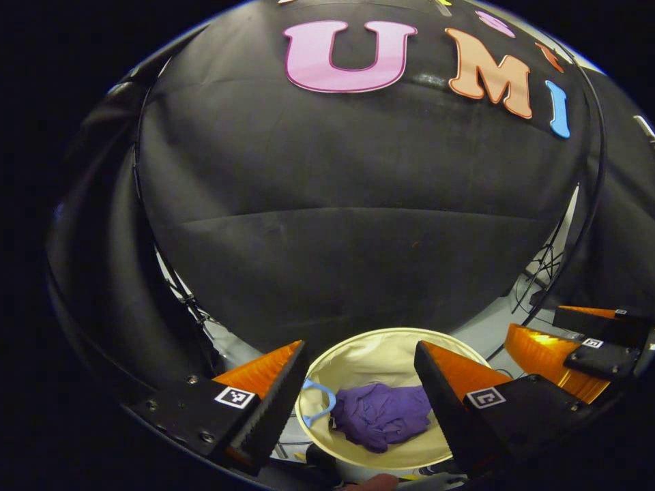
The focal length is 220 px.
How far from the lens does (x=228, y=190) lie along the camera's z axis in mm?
413

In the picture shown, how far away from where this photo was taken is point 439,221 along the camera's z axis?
0.489 meters

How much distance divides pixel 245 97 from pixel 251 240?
35.4 centimetres

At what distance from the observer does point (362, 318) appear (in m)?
0.658

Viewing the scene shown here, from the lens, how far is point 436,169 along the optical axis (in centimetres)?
41.9

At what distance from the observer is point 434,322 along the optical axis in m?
0.736

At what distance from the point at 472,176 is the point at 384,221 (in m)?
0.264

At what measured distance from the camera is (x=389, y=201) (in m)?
0.462

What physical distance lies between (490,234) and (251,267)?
26.38 inches

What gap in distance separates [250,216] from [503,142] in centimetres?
65.4

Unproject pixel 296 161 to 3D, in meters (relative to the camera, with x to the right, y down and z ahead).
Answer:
(-0.067, -0.189, 0.408)

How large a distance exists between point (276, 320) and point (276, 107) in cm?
62.8

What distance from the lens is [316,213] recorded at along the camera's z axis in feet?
1.535

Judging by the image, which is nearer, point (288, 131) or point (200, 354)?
point (288, 131)

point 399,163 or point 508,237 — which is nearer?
point 399,163

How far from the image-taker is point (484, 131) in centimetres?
35.4

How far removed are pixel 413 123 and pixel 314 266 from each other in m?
0.441

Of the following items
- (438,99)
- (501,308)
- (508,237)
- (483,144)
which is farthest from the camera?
(501,308)

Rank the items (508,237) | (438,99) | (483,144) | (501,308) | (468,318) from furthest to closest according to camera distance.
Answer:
1. (501,308)
2. (468,318)
3. (508,237)
4. (483,144)
5. (438,99)

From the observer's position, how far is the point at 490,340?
826mm

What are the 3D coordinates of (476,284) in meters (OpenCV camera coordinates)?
(0.525, 0.161, 0.633)

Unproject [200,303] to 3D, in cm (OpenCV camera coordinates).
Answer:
(-38.6, 18.9, 55.4)

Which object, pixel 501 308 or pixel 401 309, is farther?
pixel 501 308
